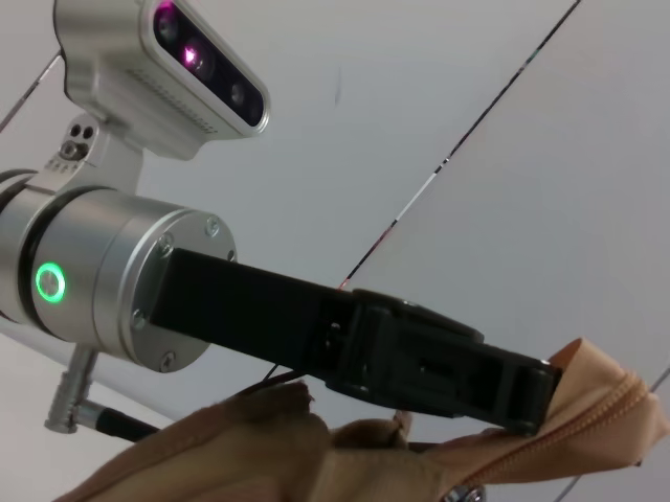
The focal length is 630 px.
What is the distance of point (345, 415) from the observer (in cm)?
66.7

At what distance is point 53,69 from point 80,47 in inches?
18.68

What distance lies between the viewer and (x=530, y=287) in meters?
0.586

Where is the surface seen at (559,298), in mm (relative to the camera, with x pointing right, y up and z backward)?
(190, -40, -558)

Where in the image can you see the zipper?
(586,424)

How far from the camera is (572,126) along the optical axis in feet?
2.180

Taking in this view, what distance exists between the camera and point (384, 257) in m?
0.773

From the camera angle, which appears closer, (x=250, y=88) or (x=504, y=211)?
(x=250, y=88)

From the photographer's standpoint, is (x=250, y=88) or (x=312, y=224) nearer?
(x=250, y=88)

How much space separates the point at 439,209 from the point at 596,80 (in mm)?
215

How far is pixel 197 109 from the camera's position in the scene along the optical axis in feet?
0.685

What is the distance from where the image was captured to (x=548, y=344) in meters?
0.542

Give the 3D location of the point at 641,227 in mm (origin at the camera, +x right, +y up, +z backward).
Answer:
(253, 21, -541)

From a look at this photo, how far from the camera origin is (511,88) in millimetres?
760

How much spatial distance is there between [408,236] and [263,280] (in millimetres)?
600

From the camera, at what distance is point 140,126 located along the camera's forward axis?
0.209 metres

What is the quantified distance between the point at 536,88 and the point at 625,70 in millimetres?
107

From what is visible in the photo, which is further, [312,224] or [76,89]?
[312,224]
